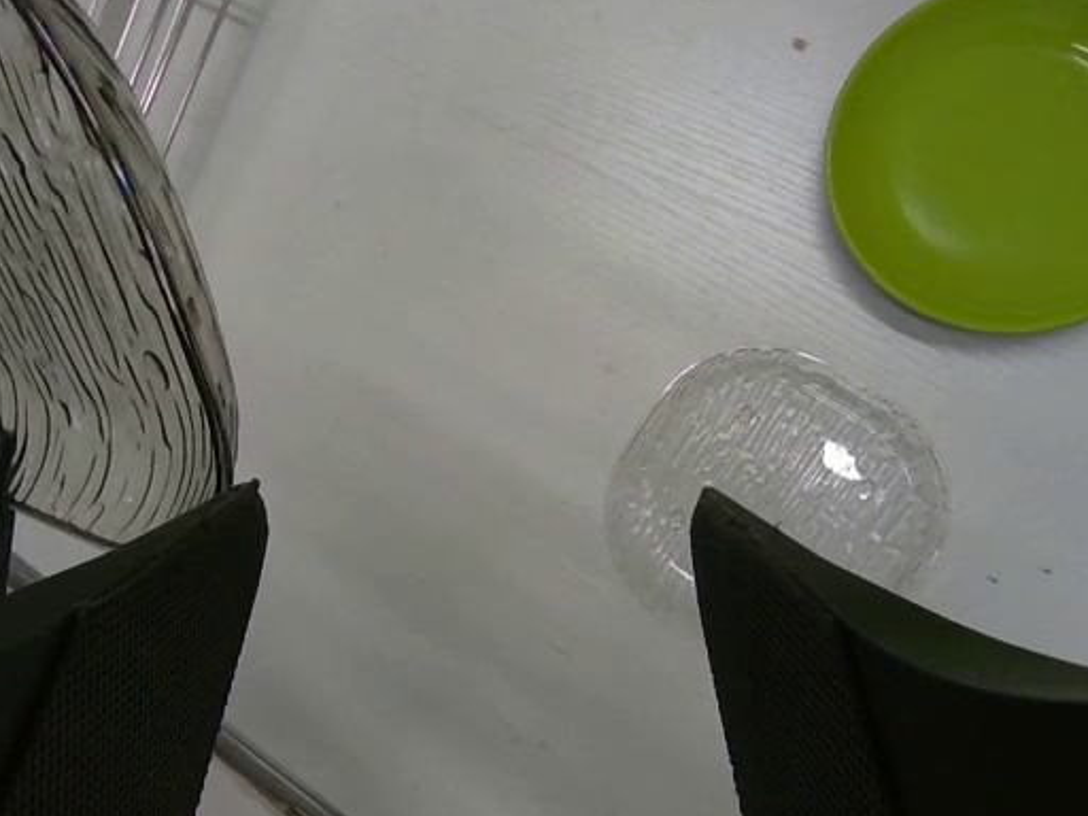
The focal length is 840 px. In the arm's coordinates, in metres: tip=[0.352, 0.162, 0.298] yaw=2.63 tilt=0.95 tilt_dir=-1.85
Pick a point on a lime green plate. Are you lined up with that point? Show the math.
Lime green plate: at (1008, 139)
Where the gripper would land if lowered straight down: (669, 458)
Gap right in the picture ≈ 0.149 m
Gap up in the picture ≈ 0.145 m
Picture right, in the arm's axes = (cos(yaw), sin(yaw)) = (cos(2.63), sin(2.63)) = (-0.872, 0.490)
Picture up, in the arm's axes = (-sin(yaw), cos(yaw)) = (-0.490, -0.872)
Move = gap right × picture right + gap up × picture up = 0.149 × (-0.872, 0.490) + 0.145 × (-0.490, -0.872) = (-0.201, -0.053) m
New position = tip + move = (0.352, 0.162) + (-0.201, -0.053) = (0.151, 0.109) m
Distance to move = √((-0.201)² + (-0.053)²) = 0.208 m
Lined up (within 0.02 m)? 0.208 ≥ 0.02, so no
